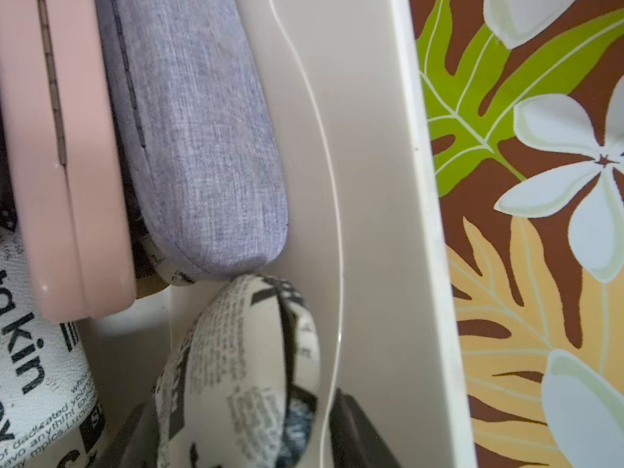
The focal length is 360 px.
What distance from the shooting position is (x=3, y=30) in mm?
81

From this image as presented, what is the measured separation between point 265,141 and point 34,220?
8.6cm

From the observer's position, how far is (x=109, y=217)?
0.319ft

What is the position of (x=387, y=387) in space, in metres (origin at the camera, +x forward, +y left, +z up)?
(0.120, -0.022, -0.044)

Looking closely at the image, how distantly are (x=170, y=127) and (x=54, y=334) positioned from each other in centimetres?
10.0

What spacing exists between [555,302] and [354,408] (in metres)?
0.305

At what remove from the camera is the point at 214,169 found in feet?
0.351

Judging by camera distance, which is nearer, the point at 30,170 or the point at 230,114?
the point at 30,170

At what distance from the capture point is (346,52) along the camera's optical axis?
0.124 meters

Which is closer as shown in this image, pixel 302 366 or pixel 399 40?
pixel 302 366

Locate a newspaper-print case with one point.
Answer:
(236,370)

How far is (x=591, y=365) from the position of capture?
1.076 feet

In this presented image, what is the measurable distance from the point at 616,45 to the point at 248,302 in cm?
34.4

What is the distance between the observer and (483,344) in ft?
1.251

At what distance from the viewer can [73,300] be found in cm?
9.5

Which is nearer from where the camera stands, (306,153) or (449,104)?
(306,153)

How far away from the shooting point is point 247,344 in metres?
0.095

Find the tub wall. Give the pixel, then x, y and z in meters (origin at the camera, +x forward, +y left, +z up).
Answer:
(362, 123), at (0.122, -0.015, 0.034)

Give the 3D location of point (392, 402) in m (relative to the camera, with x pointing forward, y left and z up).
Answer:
(0.119, -0.023, -0.048)
